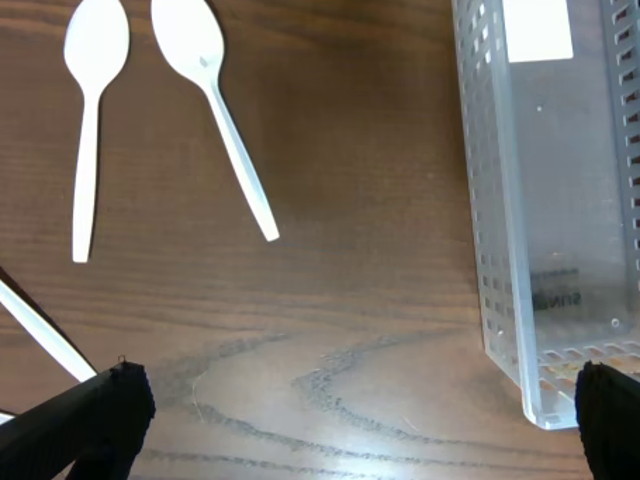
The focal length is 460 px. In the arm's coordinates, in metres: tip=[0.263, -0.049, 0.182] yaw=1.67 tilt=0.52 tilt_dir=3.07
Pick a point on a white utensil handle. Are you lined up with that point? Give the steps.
White utensil handle: pixel (40, 330)
Going straight down, the gripper lands at: (326, 297)
Error right in the image ≈ -0.175 m
Error up in the image ≈ -0.021 m
Image right, in the arm's axes = (cos(yaw), sin(yaw)) = (cos(1.67), sin(1.67)) = (-0.099, 0.995)
Image up, in the arm's axes = (-sin(yaw), cos(yaw)) = (-0.995, -0.099)
Move = error right × image right + error up × image up = -0.175 × (-0.099, 0.995) + (-0.021) × (-0.995, -0.099) = (0.038, -0.172) m
Target = tip + move = (0.263, -0.049) + (0.038, -0.172) = (0.301, -0.221) m
Distance to move = √(0.038² + (-0.172)²) = 0.176 m
Lined up (within 0.02 m)? 0.176 ≥ 0.02, so no
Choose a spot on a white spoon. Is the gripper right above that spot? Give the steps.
White spoon: pixel (183, 21)
Going straight down, the gripper lands at: (326, 297)
Error right in the image ≈ -0.091 m
Error up in the image ≈ 0.172 m
Image right, in the arm's axes = (cos(yaw), sin(yaw)) = (cos(1.67), sin(1.67)) = (-0.099, 0.995)
Image up, in the arm's axes = (-sin(yaw), cos(yaw)) = (-0.995, -0.099)
Move = error right × image right + error up × image up = -0.091 × (-0.099, 0.995) + 0.172 × (-0.995, -0.099) = (-0.162, -0.108) m
Target = tip + move = (0.263, -0.049) + (-0.162, -0.108) = (0.101, -0.157) m
Distance to move = √((-0.162)² + (-0.108)²) = 0.195 m
Lined up (within 0.02 m)? 0.195 ≥ 0.02, so no
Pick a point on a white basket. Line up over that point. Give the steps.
White basket: pixel (615, 137)
Going straight down, the gripper lands at: (326, 297)
Error right in the image ≈ 0.194 m
Error up in the image ≈ 0.107 m
Image right, in the arm's axes = (cos(yaw), sin(yaw)) = (cos(1.67), sin(1.67)) = (-0.099, 0.995)
Image up, in the arm's axes = (-sin(yaw), cos(yaw)) = (-0.995, -0.099)
Move = error right × image right + error up × image up = 0.194 × (-0.099, 0.995) + 0.107 × (-0.995, -0.099) = (-0.126, 0.182) m
Target = tip + move = (0.263, -0.049) + (-0.126, 0.182) = (0.137, 0.133) m
Distance to move = √((-0.126)² + 0.182²) = 0.221 m
Already lined up (within 0.02 m)? 0.221 ≥ 0.02, so no
